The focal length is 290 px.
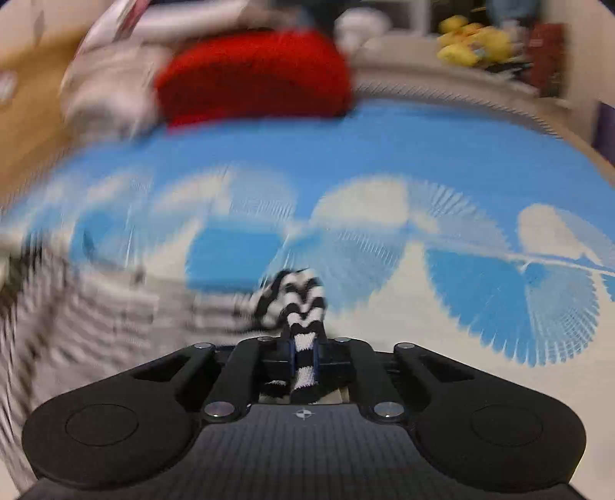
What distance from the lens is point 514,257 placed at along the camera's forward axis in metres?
0.298

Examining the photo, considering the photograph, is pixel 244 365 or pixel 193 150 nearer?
pixel 244 365

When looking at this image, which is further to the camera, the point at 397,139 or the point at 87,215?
the point at 397,139

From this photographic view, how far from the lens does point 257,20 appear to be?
61.1 cm

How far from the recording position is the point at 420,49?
0.940m

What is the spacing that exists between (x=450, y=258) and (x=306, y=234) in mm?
180

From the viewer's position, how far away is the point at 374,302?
0.899 ft

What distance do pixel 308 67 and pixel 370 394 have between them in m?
0.729

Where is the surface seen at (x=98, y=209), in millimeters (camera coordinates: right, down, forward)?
(-427, -100, 472)

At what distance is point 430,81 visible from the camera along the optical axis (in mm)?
920

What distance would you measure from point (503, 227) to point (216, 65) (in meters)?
0.736

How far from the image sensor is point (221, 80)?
2.095ft

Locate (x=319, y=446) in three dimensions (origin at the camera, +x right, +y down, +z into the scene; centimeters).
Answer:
(0.3, 3.6, 4.7)

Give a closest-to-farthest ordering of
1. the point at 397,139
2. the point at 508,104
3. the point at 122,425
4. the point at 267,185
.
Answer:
the point at 122,425 < the point at 267,185 < the point at 397,139 < the point at 508,104

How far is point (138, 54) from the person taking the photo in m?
0.651

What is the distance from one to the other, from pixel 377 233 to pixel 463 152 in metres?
0.363

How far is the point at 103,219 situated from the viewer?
1.451 feet

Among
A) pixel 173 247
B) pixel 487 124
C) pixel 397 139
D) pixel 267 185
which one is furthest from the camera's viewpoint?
pixel 487 124

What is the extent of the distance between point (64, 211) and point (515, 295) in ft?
2.815

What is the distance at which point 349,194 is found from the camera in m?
0.421

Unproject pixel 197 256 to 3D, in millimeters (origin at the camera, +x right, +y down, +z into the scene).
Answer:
(-137, -2, 346)

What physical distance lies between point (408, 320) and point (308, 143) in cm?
46.3
